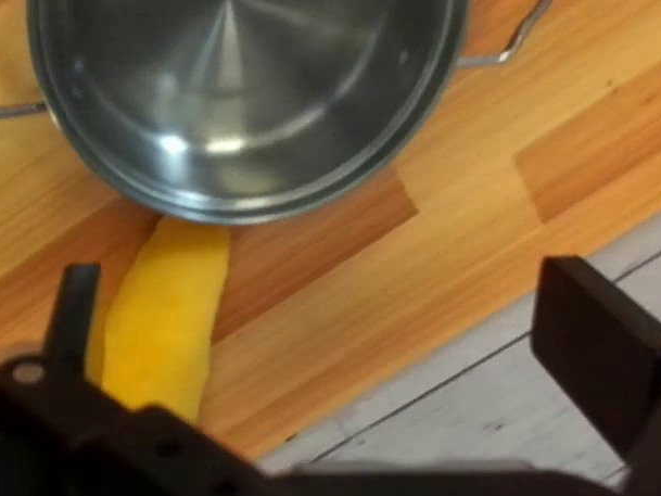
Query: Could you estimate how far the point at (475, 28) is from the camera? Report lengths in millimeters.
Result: That's 229 millimeters.
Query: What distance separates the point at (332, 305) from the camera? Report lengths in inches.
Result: The point at (332, 305) sits about 10.3 inches away.
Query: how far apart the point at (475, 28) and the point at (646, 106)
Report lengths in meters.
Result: It comes to 0.065 meters.
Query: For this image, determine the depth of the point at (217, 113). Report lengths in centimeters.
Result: 20.9 centimeters.
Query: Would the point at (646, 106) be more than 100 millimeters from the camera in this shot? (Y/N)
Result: Y
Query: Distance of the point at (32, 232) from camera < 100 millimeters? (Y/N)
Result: N
